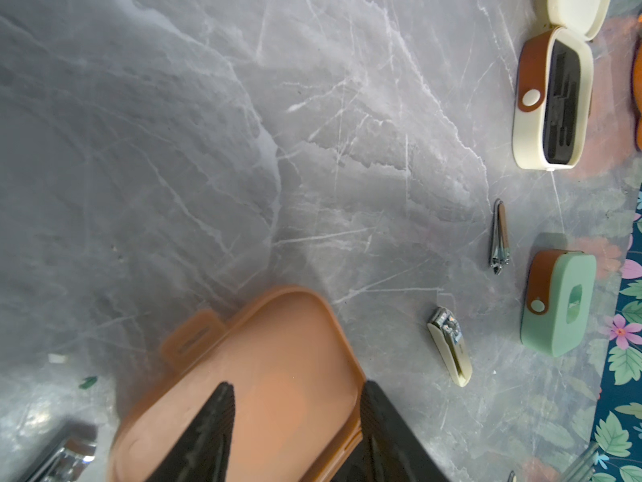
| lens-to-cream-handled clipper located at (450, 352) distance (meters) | 0.221 |
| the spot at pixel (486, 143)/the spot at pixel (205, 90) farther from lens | spot at pixel (486, 143) |
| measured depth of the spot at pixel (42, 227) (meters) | 0.086 |
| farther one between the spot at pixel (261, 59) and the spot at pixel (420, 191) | spot at pixel (420, 191) |
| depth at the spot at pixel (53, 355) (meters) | 0.091 |
